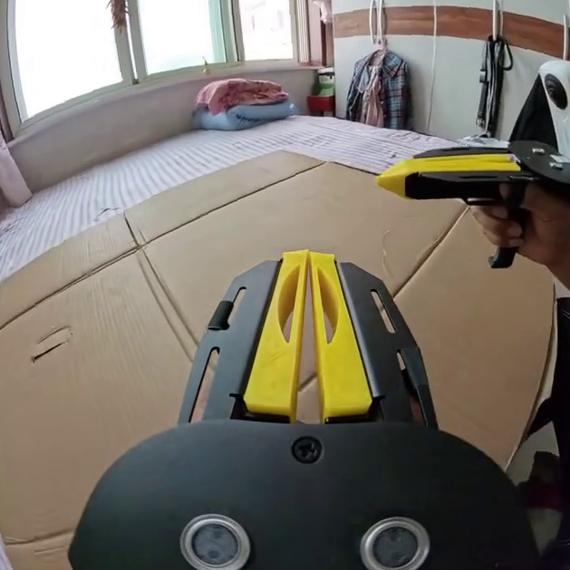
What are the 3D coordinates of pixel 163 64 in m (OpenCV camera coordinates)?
(-1.199, -2.019, 1.668)

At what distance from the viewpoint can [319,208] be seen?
0.700 meters

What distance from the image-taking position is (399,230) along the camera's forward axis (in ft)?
1.930

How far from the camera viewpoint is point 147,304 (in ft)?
1.620

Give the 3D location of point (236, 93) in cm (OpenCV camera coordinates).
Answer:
(-39.0, -144.2, 158.0)

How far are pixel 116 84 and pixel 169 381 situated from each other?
2573 millimetres

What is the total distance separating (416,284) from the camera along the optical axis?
18.14 inches

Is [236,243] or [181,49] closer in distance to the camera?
[236,243]

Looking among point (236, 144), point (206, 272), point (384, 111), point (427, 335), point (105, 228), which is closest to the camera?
point (427, 335)

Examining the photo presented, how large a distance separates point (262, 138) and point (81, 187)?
3.987 ft

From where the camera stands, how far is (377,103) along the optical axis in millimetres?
1887

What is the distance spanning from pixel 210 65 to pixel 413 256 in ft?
8.801

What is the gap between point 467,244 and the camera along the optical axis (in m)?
0.521

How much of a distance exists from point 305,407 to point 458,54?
2.643 meters

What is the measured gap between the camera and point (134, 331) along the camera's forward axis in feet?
1.458

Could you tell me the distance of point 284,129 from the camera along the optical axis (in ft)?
5.219

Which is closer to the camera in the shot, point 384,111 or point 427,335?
point 427,335

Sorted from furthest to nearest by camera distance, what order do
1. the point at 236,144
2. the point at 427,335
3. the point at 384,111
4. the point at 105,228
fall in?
the point at 384,111 → the point at 236,144 → the point at 105,228 → the point at 427,335

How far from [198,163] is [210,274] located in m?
0.925

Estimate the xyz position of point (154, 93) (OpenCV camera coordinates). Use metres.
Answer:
(-1.142, -1.566, 1.602)

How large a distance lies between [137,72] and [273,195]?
2.202m

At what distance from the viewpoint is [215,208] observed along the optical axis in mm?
766

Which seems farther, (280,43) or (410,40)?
(280,43)
